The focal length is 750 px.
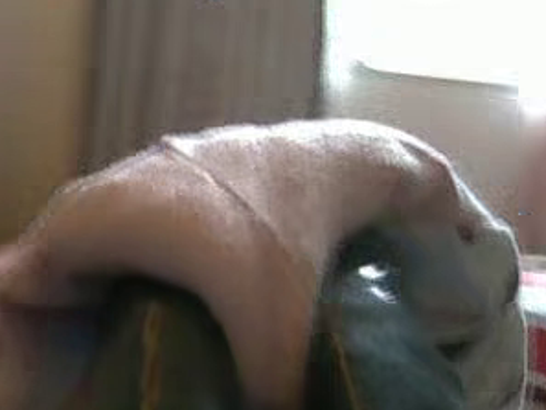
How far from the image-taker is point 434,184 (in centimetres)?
10.5

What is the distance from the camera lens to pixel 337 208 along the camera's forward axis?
0.09 meters

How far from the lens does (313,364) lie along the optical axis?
0.223 ft

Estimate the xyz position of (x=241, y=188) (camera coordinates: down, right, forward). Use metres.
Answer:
(-0.002, -0.004, 0.079)

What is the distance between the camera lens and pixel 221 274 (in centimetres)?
6.9

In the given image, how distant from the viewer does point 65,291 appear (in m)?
0.08

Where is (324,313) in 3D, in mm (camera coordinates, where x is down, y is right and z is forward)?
(10, 5, 71)

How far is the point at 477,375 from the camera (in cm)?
11.3

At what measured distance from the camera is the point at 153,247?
0.07 meters

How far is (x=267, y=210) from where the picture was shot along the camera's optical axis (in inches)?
3.03

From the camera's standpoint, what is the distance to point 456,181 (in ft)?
0.36

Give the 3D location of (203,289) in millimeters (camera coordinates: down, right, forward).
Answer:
(8, -7, 69)
